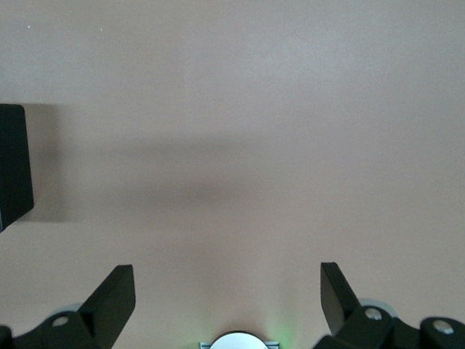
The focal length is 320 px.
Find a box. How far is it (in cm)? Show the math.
Location: (6, 166)
Edge pixels: (9, 104), (9, 225)
Size in pixels = 225 − 104 = 121 px
Real size ≈ 22.7 cm
Distance from the camera = focal length × real size ÷ size in pixels = 320 × 22.7 ÷ 121 = 60.0 cm
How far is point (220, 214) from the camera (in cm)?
67.4
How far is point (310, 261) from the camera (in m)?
0.690
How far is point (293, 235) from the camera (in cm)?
67.9
